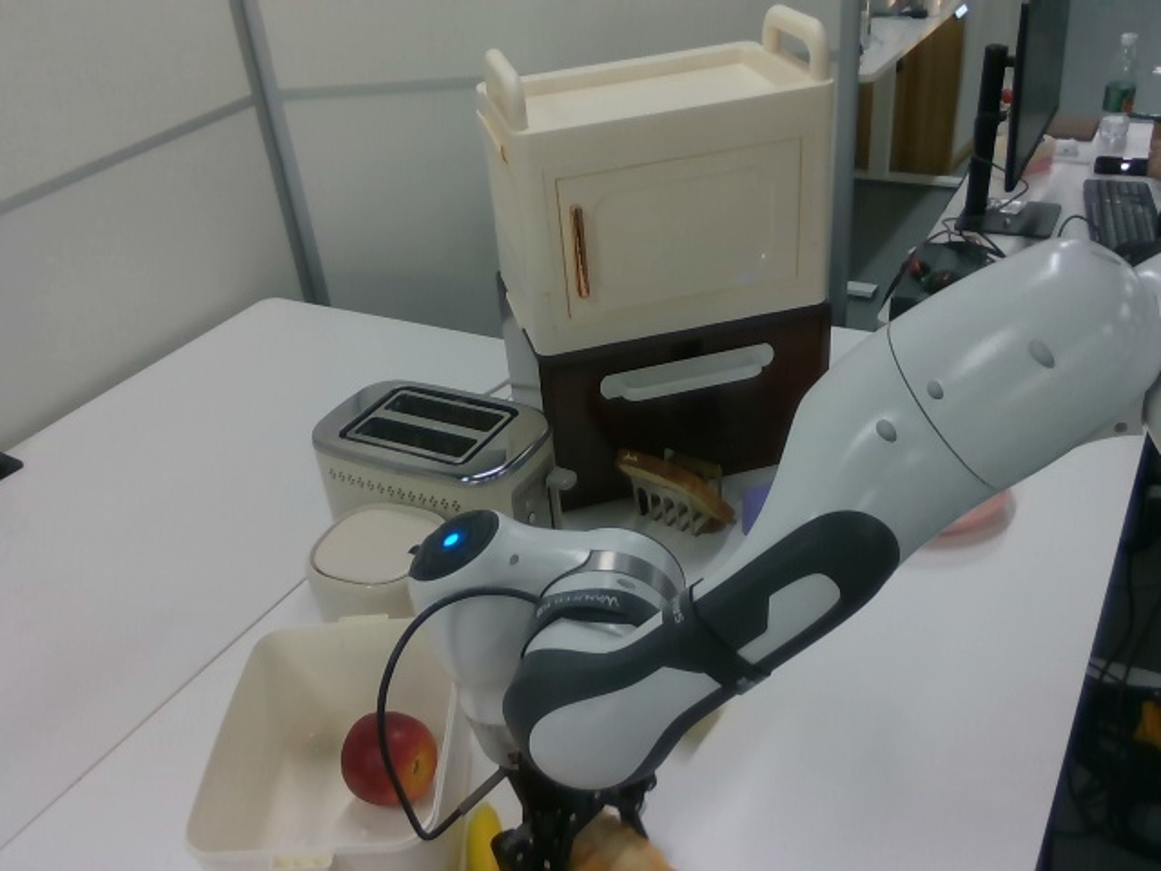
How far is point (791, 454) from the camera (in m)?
0.603
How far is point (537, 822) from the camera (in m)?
0.822
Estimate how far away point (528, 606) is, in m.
0.719
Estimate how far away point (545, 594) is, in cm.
71.0
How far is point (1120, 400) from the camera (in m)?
0.544
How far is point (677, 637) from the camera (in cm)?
59.6
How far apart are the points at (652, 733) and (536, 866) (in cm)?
29.7
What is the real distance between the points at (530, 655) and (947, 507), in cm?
25.5
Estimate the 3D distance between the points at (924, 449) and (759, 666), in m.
0.147
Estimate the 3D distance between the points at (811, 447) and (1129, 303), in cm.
16.7
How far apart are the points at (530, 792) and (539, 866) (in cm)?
9.7
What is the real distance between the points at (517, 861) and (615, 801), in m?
0.092
